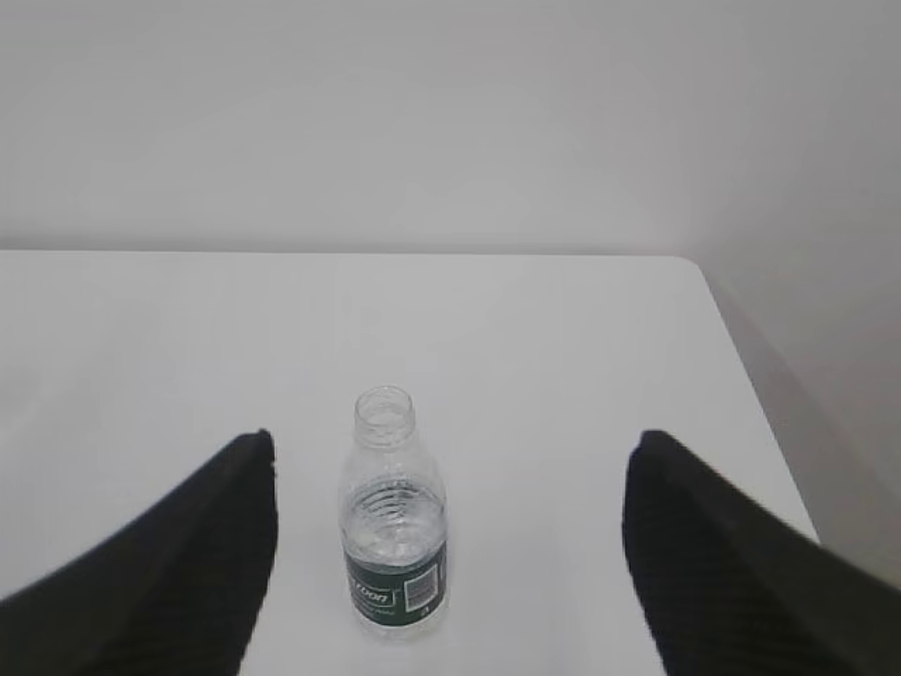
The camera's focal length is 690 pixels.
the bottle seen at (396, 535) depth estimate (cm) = 36.2
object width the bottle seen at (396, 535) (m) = 0.056
